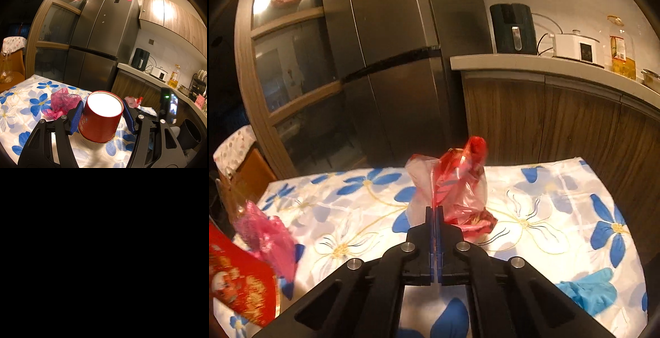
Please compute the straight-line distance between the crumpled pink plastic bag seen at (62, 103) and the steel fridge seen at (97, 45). Approximately 28.4 in
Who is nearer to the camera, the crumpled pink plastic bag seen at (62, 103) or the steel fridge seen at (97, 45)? The crumpled pink plastic bag
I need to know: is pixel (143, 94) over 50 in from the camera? No
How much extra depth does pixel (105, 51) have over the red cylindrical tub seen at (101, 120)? Approximately 25.0 in
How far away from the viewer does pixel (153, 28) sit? Approximately 31.7 in
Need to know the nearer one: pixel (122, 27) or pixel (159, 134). Pixel (159, 134)
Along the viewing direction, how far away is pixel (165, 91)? Approximately 5.1 in
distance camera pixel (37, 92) Approximately 8.8 in
